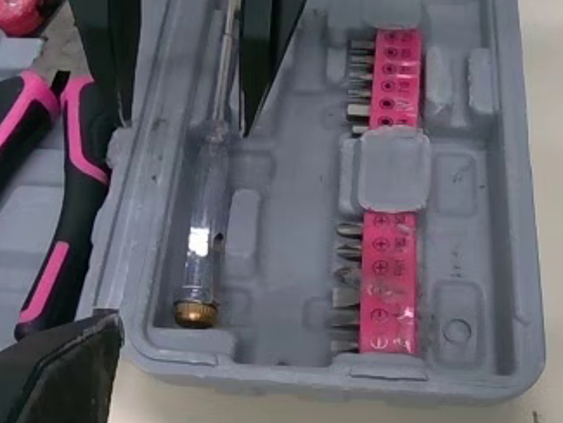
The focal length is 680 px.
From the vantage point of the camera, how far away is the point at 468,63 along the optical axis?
244 mm

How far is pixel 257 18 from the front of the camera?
0.604 ft

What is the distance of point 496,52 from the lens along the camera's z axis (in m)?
0.242

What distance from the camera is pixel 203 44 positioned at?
25.1 centimetres

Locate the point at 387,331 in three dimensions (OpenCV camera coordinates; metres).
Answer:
(0.030, 0.034, 0.191)

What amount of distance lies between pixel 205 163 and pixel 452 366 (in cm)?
10.2

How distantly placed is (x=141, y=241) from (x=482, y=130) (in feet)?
0.388

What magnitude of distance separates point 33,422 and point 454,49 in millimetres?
218

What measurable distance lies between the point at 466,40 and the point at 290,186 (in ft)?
0.290

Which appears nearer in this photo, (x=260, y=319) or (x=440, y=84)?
(x=260, y=319)

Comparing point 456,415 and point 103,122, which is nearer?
point 456,415

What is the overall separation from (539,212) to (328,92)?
0.272 feet

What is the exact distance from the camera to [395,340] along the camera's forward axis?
190 mm

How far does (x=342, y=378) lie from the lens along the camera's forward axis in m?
0.180

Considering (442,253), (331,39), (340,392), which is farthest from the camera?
(331,39)

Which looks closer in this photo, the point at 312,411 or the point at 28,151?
the point at 312,411

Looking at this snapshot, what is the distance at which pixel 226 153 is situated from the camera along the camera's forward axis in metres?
0.232

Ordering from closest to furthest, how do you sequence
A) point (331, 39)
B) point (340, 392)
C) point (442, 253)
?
point (340, 392) < point (442, 253) < point (331, 39)

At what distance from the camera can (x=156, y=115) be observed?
23.2 cm

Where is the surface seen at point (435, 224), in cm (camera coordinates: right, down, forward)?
(4.9, 0.4, 21.7)

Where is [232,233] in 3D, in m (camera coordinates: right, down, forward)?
(-0.015, 0.007, 0.216)

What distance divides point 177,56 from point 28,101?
0.174 feet

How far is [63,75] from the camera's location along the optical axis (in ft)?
0.829
